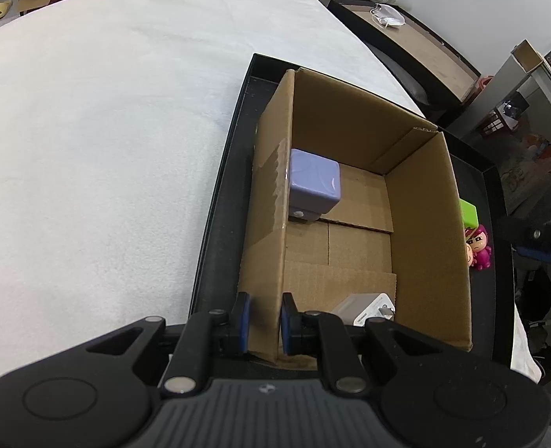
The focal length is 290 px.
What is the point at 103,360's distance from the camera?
59 millimetres

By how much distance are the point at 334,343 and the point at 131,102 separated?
11.15 inches

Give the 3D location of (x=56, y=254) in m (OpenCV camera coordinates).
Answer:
(-0.172, 0.023, 0.182)

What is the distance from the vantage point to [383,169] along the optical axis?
0.919 ft

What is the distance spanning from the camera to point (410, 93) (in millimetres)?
452

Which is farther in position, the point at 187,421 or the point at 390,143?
the point at 390,143

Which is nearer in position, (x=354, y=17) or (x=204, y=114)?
(x=204, y=114)

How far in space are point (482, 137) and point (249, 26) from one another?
543 millimetres

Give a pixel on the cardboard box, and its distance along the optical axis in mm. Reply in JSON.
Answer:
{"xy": [426, 243], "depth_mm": 221}

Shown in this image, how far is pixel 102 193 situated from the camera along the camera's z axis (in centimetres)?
21.2

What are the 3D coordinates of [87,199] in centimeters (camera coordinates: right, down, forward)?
(-15.5, -2.1, 20.6)

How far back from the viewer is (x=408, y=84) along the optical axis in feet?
1.501

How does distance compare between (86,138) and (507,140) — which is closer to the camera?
(86,138)

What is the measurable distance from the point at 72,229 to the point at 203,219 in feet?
0.363

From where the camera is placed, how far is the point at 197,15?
33.3 centimetres

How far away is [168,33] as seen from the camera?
0.994 ft

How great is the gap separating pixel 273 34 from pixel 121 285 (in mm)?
376

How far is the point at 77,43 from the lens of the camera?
10.17 inches
